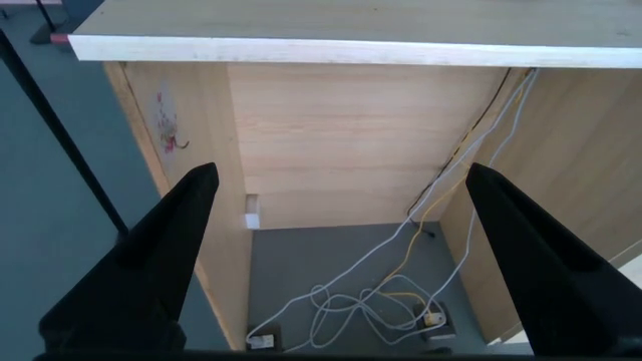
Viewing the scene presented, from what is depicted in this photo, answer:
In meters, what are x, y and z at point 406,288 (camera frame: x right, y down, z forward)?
(0.285, 0.322, 1.134)

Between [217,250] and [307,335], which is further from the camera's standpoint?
[307,335]

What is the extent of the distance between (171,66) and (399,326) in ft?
3.212

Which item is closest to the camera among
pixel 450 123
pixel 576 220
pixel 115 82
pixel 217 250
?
pixel 115 82

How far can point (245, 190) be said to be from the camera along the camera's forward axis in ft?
3.369

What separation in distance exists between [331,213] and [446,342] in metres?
0.552

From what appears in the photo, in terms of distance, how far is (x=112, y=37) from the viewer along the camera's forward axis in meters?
0.223

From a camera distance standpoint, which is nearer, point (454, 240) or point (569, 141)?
point (569, 141)

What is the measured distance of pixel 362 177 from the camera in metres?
1.077

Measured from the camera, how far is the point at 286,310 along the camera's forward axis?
3.490 ft

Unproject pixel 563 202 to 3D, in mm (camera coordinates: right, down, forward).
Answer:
(547, 18, 758)

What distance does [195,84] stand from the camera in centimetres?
47.3

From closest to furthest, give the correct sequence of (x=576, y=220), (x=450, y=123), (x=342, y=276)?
(x=576, y=220)
(x=450, y=123)
(x=342, y=276)

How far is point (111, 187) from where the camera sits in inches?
51.21

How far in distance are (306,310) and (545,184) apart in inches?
29.81

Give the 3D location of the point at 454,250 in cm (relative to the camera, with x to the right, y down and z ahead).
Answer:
(47.5, 20.4, 119.9)

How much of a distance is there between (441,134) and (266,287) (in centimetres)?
73.2

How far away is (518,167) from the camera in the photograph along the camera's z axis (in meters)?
0.880

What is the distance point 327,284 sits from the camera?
112.3cm

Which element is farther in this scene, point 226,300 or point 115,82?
point 226,300

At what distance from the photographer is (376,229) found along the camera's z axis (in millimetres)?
1262

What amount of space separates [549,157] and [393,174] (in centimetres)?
42.5

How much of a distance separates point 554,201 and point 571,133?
6.24 inches
